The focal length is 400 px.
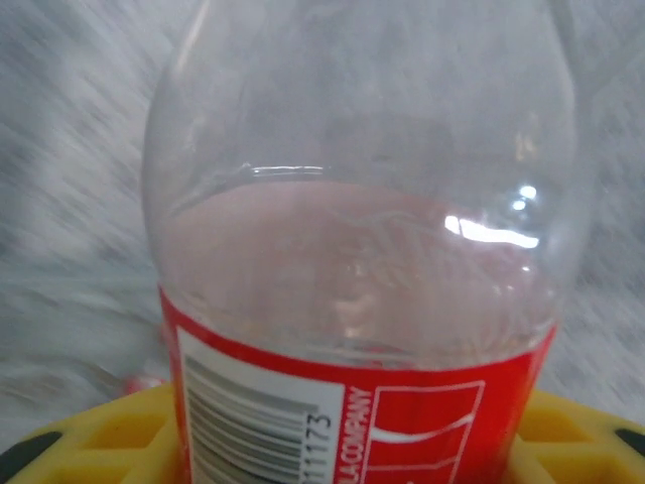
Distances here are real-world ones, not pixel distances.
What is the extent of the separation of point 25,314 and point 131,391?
17.1 centimetres

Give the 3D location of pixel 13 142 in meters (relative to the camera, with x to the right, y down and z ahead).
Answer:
(-0.309, -0.099, 0.385)

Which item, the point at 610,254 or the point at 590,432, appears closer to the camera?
the point at 590,432

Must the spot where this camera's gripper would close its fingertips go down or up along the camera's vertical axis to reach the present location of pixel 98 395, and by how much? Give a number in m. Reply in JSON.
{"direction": "down", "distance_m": 0.140}

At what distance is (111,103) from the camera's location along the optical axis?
396mm

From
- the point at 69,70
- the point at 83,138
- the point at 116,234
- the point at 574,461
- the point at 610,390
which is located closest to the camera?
the point at 574,461

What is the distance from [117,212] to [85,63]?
19.7 cm

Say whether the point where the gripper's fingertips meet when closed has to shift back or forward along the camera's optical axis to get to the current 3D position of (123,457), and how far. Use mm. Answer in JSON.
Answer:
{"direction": "back", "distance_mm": 32}

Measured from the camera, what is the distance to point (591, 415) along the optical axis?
67mm

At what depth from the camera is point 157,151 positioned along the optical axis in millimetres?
464

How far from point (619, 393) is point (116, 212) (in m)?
0.826

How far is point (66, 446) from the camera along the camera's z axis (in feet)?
0.200

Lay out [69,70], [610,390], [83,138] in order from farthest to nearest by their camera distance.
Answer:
[610,390], [83,138], [69,70]

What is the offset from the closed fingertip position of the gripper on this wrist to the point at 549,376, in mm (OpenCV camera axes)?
(418, 217, 645)

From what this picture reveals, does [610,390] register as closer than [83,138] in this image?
No

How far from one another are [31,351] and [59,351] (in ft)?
0.088

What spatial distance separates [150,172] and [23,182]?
0.127 m

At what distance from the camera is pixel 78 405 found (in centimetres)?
43.0

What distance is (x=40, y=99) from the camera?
1.200 feet

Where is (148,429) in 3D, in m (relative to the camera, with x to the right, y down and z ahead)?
(-0.034, 0.036, 0.075)

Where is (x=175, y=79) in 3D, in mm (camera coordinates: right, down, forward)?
(-163, -176, 423)

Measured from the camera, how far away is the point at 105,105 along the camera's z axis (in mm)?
394

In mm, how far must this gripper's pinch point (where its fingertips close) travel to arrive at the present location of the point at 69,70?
404

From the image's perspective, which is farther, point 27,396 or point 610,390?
point 610,390

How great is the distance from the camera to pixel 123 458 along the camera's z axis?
0.061 meters

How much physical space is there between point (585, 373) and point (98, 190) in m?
0.818

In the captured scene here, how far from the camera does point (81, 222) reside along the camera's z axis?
490mm
